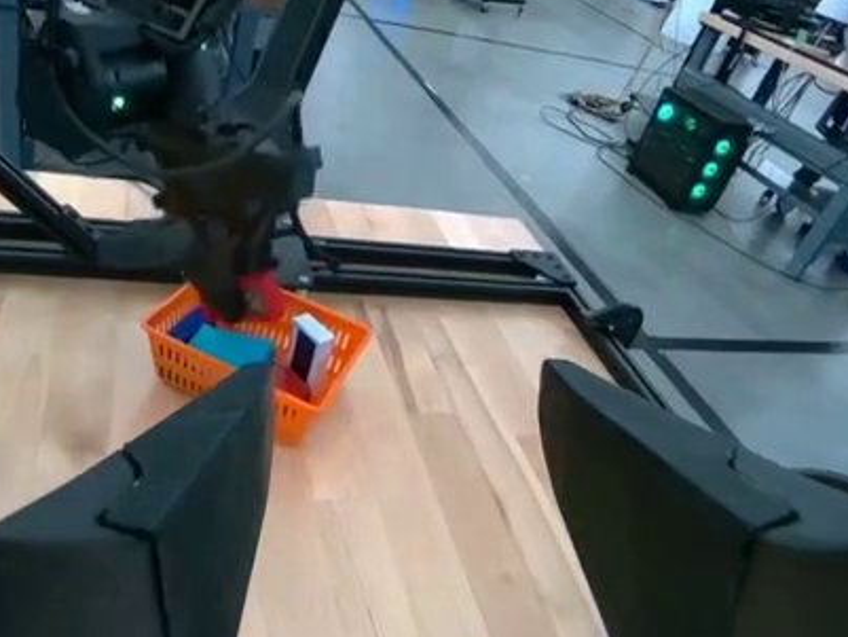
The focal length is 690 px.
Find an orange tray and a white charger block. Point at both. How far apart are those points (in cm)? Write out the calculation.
Orange tray: pixel (191, 371), depth ≈ 51.2 cm
White charger block: pixel (314, 339), depth ≈ 53.0 cm
Difference across the image ≈ 9.3 cm
Depth difference = 53.0 - 51.2 = 1.8 cm
Distance = sqrt(difference across the image^2 + depth difference^2) = sqrt(9.3^2 + 1.8^2) = 9.5 cm
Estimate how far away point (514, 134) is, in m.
3.738
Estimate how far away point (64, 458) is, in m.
0.463
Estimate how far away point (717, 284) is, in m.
2.852
